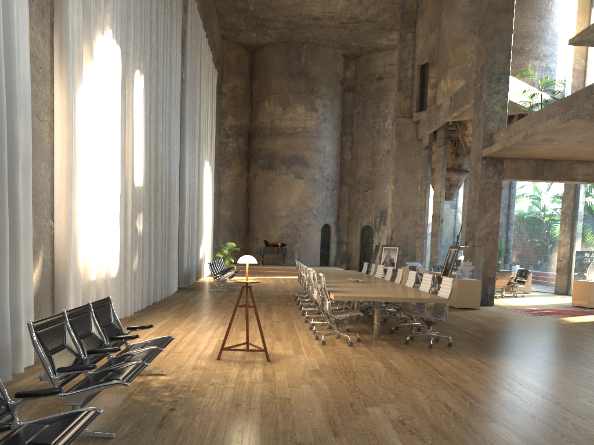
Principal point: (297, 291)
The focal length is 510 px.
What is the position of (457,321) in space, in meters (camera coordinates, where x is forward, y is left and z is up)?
(10.35, -3.26, -0.61)

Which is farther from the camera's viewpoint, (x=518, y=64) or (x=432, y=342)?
(x=518, y=64)

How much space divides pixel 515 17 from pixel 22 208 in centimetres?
1594

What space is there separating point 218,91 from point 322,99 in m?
5.39

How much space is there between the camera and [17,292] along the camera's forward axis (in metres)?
4.94

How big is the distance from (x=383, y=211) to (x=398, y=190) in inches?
265

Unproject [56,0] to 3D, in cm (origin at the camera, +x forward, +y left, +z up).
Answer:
(596, 281, 341)

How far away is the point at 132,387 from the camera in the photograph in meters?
4.92

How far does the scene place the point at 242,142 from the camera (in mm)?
26872

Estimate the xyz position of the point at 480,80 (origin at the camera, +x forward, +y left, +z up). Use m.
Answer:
(13.26, -4.77, 5.50)

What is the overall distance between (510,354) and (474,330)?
2.09m

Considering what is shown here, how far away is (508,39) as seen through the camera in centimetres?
1285

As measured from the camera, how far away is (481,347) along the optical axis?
7.58 m

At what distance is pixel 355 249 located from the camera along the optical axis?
91.3ft

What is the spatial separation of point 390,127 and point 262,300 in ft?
55.4

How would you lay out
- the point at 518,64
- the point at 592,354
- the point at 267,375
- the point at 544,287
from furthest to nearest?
the point at 544,287 → the point at 518,64 → the point at 592,354 → the point at 267,375

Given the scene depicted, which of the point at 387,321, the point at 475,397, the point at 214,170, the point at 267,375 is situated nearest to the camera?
the point at 475,397

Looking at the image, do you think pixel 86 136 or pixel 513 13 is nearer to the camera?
pixel 86 136

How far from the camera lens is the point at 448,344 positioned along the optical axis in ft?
24.9

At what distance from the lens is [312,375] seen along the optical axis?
18.5 ft

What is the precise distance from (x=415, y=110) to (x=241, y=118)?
34.6 ft

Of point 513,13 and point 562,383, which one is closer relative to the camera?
point 562,383

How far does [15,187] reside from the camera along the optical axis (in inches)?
190
